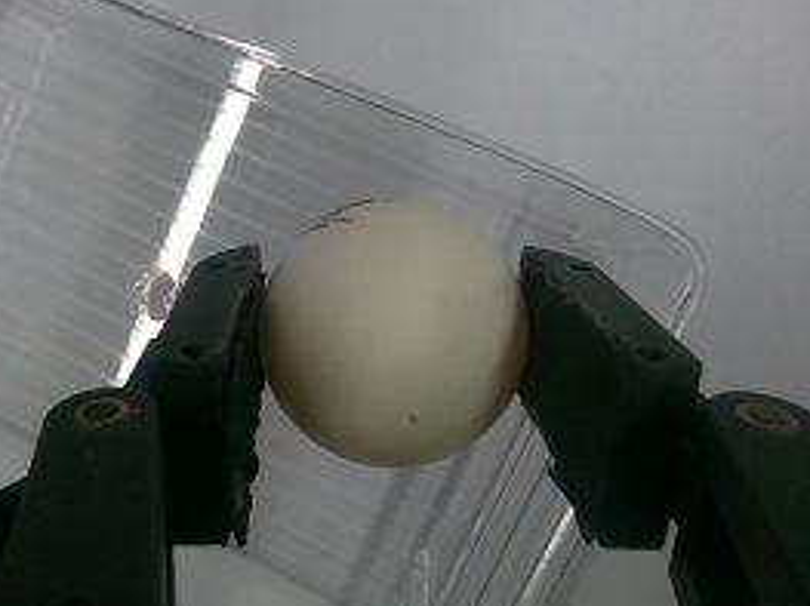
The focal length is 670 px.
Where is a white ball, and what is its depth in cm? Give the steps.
Pixel: (392, 321)
Edges: (301, 240), (486, 425)
Span in the image = sqrt((486 - 301)^2 + (425 - 240)^2) = 262 px
Actual span: about 3.4 cm
Distance = focal length * actual span / span in the image = 670 * 3.4 / 262 = 8.7 cm
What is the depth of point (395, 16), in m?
0.222
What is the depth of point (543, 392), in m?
0.087
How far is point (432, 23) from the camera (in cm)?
22.0
